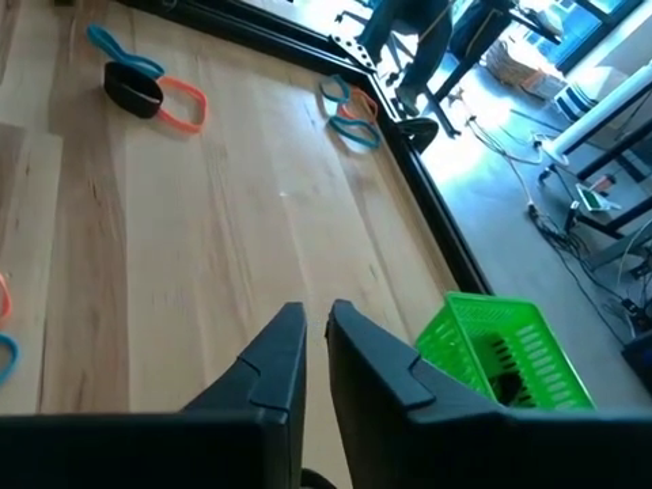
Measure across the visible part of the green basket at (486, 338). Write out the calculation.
Actual size ≈ 13.1 cm
Edge pixels: (440, 311), (587, 394)
Apparent size = √((587 − 440)² + (394 − 311)²) = 169 px
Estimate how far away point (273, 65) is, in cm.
53.4
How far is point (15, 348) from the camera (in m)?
0.22
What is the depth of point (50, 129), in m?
0.32
